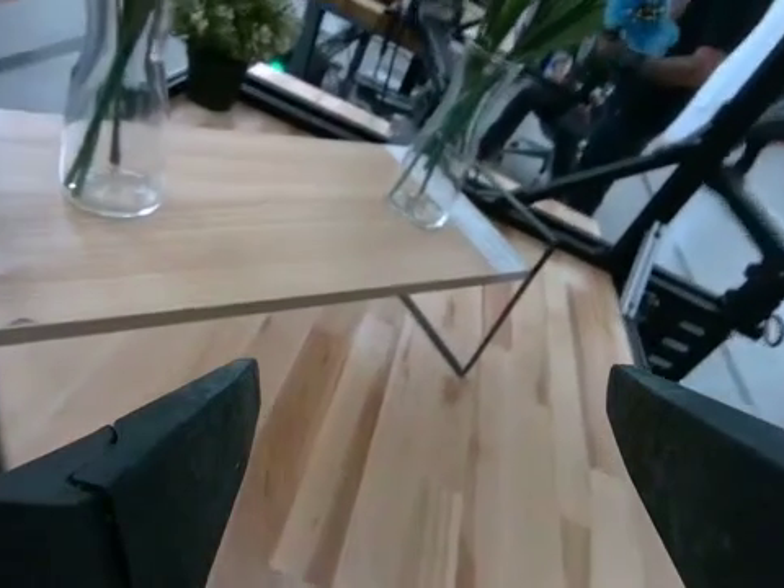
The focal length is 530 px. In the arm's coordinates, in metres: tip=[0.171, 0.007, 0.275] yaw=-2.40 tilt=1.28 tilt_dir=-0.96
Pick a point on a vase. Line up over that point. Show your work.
Vase: pixel (113, 155)
Spot straight below the gripper: below the picture
Error right in the picture ≈ -0.141 m
Error up in the picture ≈ 0.210 m
Picture right, in the arm's axes = (cos(yaw), sin(yaw)) = (cos(-2.40), sin(-2.40)) = (-0.737, -0.675)
Picture up, in the arm's axes = (-sin(yaw), cos(yaw)) = (0.675, -0.737)
Move = error right × picture right + error up × picture up = -0.141 × (-0.737, -0.675) + 0.210 × (0.675, -0.737) = (0.246, -0.060) m
Goal = tip + move = (0.171, 0.007) + (0.246, -0.060) = (0.417, -0.053) m
Length of the move = √(0.246² + (-0.060)²) = 0.253 m
Lined up before the move (within 0.02 m)? 0.253 ≥ 0.02, so no
